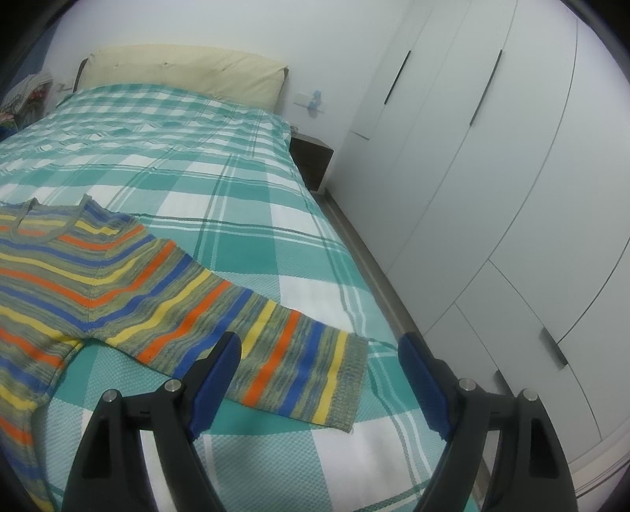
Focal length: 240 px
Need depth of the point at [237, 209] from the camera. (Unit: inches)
13.4 inches
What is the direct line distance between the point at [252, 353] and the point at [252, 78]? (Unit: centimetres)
162.1 centimetres
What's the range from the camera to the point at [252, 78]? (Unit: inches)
43.9 inches
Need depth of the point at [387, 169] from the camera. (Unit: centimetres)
123.8 centimetres
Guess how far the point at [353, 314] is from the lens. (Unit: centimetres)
26.8 centimetres
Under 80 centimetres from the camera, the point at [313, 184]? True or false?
False
